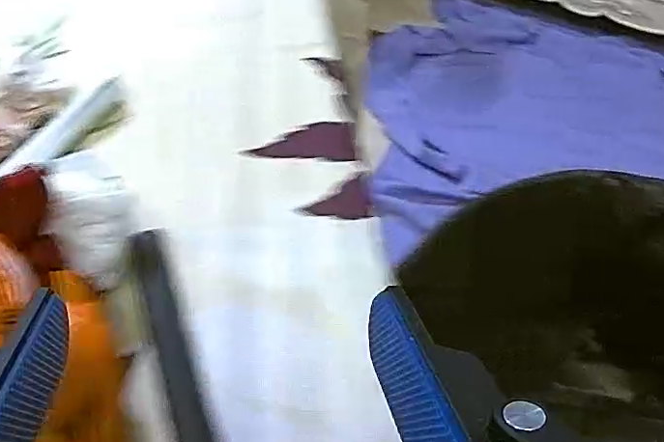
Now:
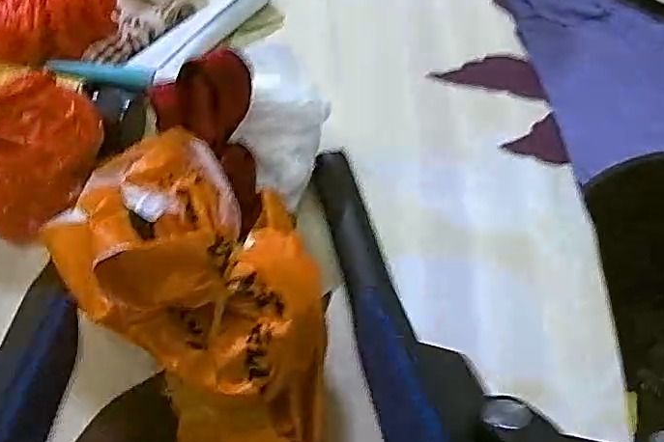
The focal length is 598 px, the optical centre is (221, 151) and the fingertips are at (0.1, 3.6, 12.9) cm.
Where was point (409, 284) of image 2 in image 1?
[205, 335]
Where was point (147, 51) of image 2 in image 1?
[12, 158]
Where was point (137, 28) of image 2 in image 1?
[6, 138]
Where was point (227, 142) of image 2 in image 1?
[37, 237]
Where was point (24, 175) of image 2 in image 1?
out of view
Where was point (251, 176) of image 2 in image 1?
[53, 263]
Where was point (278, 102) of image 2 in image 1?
[85, 200]
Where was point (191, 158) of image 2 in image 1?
out of view
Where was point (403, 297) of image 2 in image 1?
[200, 346]
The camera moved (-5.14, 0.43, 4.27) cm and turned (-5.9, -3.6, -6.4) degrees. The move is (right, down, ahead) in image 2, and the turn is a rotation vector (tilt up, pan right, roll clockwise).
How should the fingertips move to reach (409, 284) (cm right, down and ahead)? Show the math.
Same point in image 1: (205, 335)
Lens distortion: small
With the camera's turn undone = (205, 335) rotated by (5.9, 3.6, 6.4) degrees = (226, 269)
Parallax in x = 226 - 409 = -183 px
Pixels from centre = 226 - 221 = 5 px
Depth = (focal length · move right - pixels from centre · move ahead) / parallax = (598 · (-5.14) - 5 · 4.27) / (-183) = (-3073.72 - 21.35) / (-183) = -3095.07 / (-183) = 16.9 cm
Right of the camera ≈ 5.6 cm
Down from the camera ≈ 4.0 cm
Offset = (right, down, depth) - fingertips = (5.6, 4.0, 16.9) - (0.1, 3.6, 12.9) = (5.5, 0.4, 4.0) cm
Between the fingers? no
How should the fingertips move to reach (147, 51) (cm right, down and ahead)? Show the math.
Same point in image 1: (12, 158)
Lens distortion: too large to triangulate
Depth by eye ≈ 23.7 cm
Right of the camera = (x - centre x) · depth / focal length = (147 - 221) · 23.7 / 598 = -2.9 cm
Down from the camera = (y - centre y) · depth / focal length = (51 - 151) · 23.7 / 598 = -4.0 cm
Offset = (right, down, depth) - fingertips = (-2.9, -4.0, 23.7) - (0.1, 3.6, 12.9) = (-3.0, -7.6, 10.8) cm
Between the fingers? no
